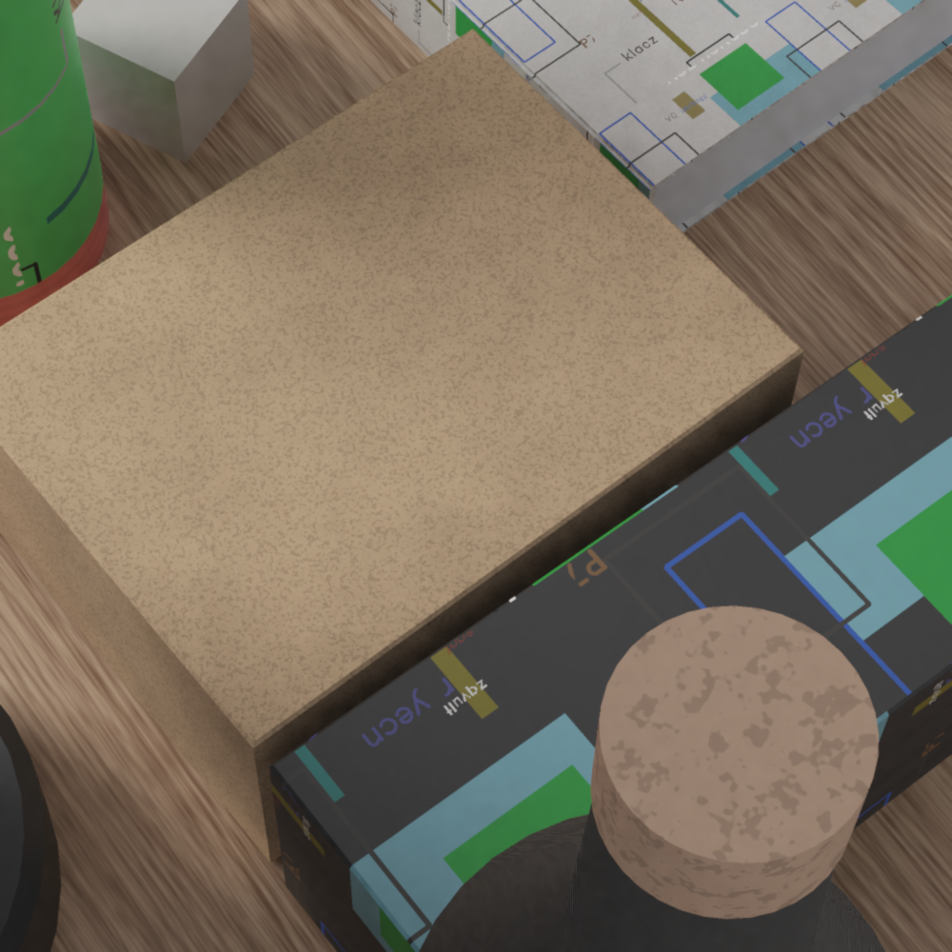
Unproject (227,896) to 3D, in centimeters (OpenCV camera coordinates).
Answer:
(-5.7, 9.5, 58.0)

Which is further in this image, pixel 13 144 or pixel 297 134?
pixel 297 134

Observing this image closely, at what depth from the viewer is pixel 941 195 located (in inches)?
26.72

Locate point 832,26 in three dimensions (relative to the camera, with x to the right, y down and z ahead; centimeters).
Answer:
(9.3, -11.7, 66.4)

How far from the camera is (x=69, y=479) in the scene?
556mm

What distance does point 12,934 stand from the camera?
540mm

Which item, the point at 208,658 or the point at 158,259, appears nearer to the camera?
the point at 208,658

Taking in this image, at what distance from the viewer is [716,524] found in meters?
0.548

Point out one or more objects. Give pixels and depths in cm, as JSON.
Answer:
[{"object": "box", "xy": [363, 408], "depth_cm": 56.5}]

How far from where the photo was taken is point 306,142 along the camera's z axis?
0.601 metres

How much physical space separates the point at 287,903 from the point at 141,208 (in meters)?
0.197

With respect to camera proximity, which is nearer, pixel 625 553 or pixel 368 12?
pixel 625 553

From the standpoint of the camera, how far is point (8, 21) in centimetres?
56.2

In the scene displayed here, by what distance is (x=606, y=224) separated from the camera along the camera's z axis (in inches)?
23.27

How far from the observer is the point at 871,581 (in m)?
0.542

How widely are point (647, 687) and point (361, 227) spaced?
1.072 ft

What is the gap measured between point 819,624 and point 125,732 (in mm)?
169

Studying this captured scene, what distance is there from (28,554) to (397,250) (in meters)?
0.116
